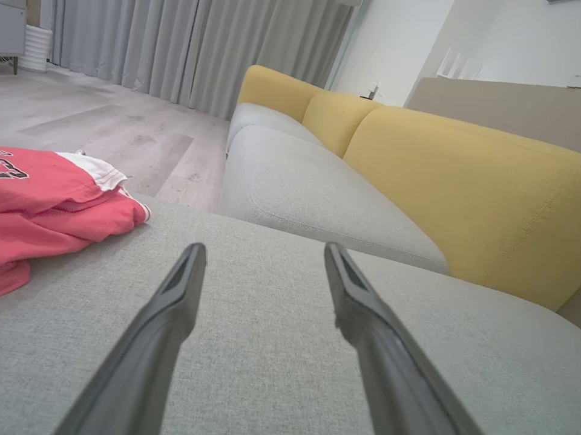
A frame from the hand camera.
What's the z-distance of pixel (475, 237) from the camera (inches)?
31

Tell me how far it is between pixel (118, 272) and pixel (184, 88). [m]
3.56

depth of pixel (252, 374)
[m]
0.21

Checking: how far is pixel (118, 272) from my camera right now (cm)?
25

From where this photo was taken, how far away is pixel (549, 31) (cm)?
140

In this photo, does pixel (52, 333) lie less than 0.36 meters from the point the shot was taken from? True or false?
true

